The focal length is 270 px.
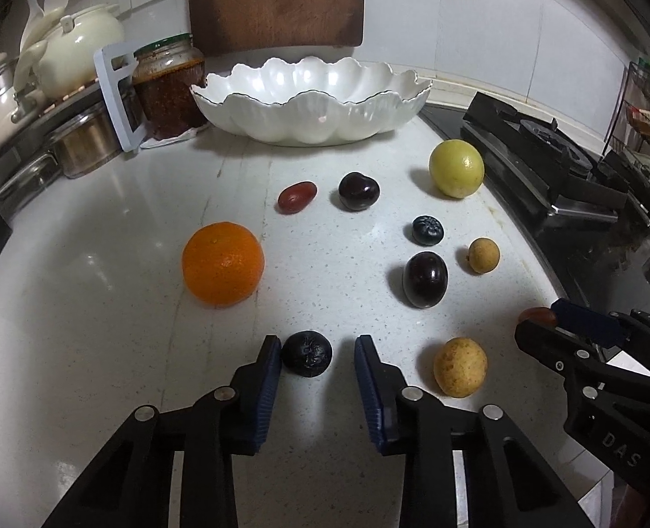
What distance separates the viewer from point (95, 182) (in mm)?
258

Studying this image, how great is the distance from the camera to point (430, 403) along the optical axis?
0.071m

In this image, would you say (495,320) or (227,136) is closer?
(495,320)

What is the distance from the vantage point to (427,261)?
0.137 metres

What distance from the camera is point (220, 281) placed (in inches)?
4.94

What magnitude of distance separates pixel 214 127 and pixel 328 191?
22.7 cm

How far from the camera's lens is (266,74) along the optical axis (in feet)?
1.123

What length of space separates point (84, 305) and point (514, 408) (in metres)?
0.285

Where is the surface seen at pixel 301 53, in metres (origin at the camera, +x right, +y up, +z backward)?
(-0.036, 0.354, -0.357)

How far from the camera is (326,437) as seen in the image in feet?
0.339

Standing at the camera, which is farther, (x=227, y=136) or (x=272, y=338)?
(x=227, y=136)

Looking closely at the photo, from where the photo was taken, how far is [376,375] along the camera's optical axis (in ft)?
0.291

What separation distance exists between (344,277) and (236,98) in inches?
6.54

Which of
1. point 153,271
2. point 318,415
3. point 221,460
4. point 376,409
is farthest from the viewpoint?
point 153,271

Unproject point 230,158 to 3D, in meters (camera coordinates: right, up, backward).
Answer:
(-0.097, 0.110, -0.257)

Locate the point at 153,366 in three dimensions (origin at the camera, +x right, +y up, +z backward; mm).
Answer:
(-94, -56, -121)

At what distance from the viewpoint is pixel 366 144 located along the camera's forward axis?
273 millimetres

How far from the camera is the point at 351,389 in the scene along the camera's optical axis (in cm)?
11.9

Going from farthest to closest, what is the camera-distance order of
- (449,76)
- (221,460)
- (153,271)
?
(449,76), (153,271), (221,460)

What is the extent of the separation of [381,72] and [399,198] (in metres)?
0.267

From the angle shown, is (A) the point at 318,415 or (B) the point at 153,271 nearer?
(A) the point at 318,415

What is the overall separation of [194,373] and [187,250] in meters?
0.064
